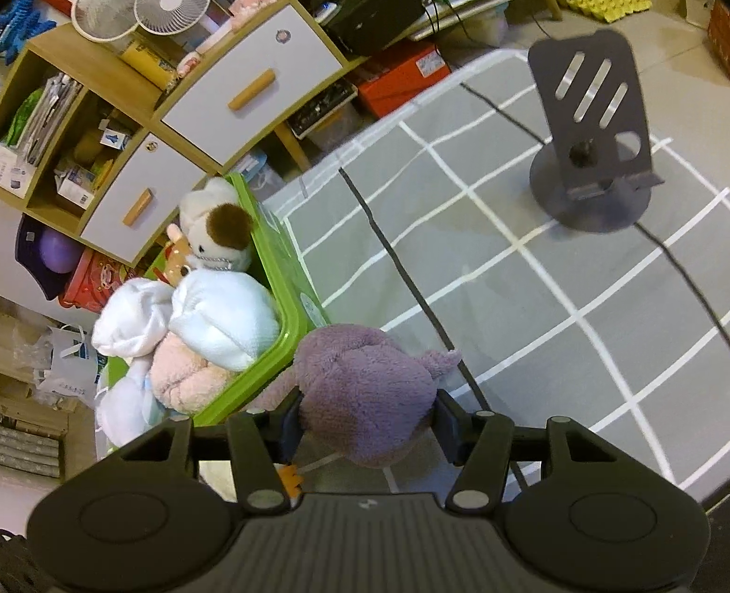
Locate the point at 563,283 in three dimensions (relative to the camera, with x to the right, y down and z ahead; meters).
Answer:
(0.112, -0.009, 0.175)

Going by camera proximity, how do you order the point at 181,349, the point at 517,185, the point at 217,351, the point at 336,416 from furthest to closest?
the point at 181,349
the point at 517,185
the point at 217,351
the point at 336,416

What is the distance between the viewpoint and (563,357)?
16.1cm

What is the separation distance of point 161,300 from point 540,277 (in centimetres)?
26.3

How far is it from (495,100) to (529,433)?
0.268 m

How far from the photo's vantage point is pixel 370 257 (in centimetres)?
25.1

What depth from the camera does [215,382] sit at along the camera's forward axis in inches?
9.00

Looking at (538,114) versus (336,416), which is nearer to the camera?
(336,416)

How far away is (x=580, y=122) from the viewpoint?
12.7 cm

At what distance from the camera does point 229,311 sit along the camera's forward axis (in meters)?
0.180

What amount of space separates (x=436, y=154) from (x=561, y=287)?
14.4cm

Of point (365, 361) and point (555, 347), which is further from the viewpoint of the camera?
point (555, 347)

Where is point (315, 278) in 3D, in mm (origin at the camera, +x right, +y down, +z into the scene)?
(-39, -14, 274)

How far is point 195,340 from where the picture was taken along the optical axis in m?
0.179

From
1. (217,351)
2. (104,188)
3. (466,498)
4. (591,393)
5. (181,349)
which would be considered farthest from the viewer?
(104,188)

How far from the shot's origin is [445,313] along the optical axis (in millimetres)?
206

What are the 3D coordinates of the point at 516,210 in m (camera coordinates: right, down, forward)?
(0.097, -0.056, 0.206)

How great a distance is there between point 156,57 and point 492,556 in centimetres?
102.5

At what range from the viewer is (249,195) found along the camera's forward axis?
0.264 m

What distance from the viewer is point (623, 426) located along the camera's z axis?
0.130 metres

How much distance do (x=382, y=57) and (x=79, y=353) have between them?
4.857 feet

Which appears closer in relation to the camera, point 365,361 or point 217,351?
point 365,361

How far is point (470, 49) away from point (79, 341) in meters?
1.715
